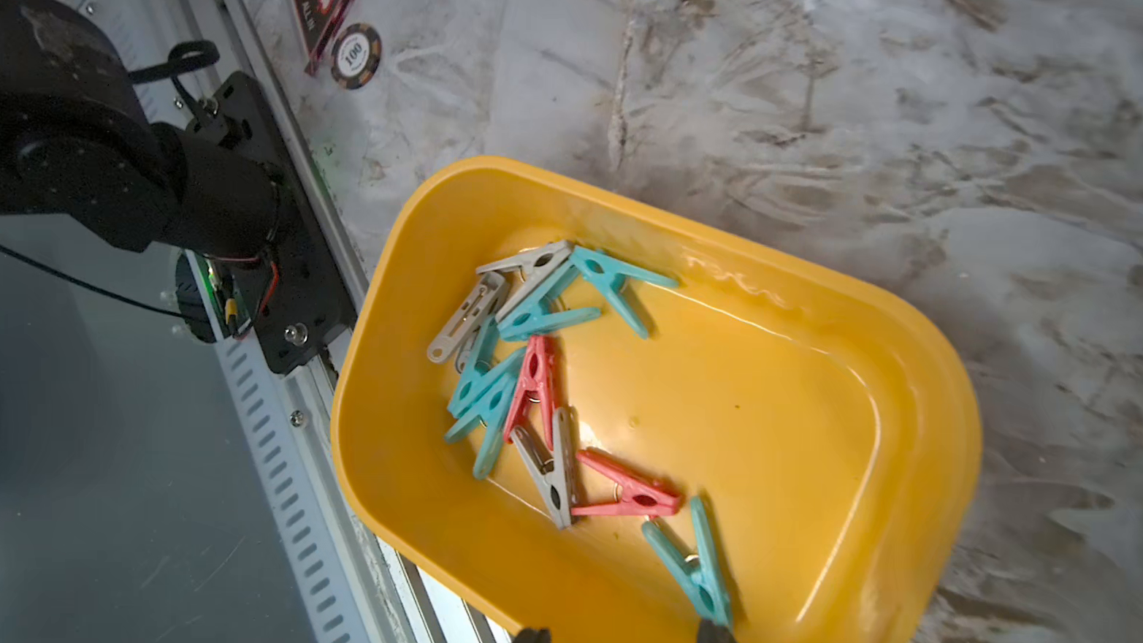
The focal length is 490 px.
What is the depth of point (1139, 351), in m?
0.190
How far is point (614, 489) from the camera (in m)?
0.246
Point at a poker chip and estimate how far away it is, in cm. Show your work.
Pixel: (356, 52)
Edges: (341, 86), (371, 26)
Apparent span = √((371 - 341)² + (86 - 26)²) = 67 px
Actual span ≈ 4.2 cm
Depth = focal length · actual span / apparent span = 490 · 4.2 / 67 = 30.7 cm
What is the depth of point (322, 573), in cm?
30.8
